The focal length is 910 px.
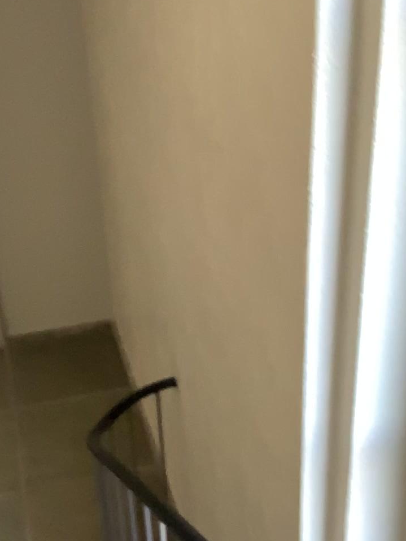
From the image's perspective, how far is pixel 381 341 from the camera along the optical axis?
5.79ft

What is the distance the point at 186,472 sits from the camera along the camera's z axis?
3.76m

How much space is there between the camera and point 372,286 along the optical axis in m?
1.70

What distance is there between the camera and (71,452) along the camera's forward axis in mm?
4575

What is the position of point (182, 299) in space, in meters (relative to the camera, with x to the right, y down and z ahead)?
(-0.07, 0.10, 3.24)

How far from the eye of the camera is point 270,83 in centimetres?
183

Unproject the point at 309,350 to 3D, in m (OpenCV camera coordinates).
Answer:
(0.21, 0.16, 1.83)

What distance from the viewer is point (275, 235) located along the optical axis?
197cm

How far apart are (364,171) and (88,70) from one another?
11.2ft

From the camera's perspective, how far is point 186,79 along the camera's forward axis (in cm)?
257

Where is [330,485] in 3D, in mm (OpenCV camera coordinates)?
(277, 468, 1981)

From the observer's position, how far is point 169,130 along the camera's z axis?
299 centimetres

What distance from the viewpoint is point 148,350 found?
4411 mm
